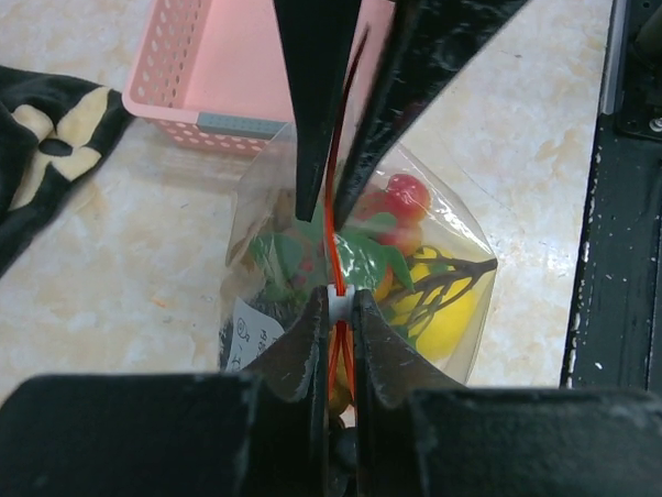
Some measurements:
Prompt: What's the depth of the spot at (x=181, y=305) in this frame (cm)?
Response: About 38.1cm

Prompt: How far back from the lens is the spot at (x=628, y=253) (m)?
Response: About 0.372m

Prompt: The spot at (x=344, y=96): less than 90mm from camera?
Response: No

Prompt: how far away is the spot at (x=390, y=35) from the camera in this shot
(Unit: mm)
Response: About 93mm

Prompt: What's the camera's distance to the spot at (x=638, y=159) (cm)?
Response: About 39.2cm

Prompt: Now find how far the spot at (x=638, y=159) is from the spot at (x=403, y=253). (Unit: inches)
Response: About 13.5in

